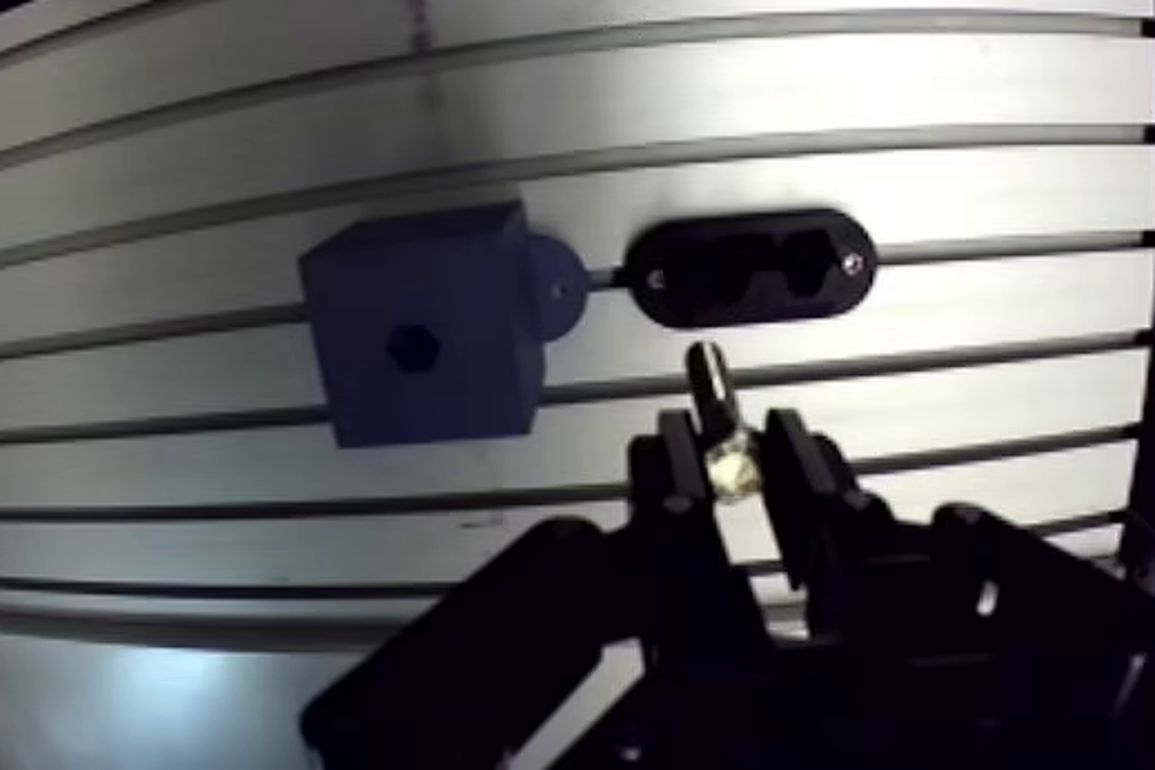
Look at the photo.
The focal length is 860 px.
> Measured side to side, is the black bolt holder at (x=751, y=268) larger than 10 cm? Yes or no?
no
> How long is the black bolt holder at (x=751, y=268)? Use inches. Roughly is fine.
4 in
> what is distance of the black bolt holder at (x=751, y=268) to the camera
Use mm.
333 mm
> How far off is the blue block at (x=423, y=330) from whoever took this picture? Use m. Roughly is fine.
0.30 m
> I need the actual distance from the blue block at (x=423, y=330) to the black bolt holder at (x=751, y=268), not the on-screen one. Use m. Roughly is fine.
0.13 m
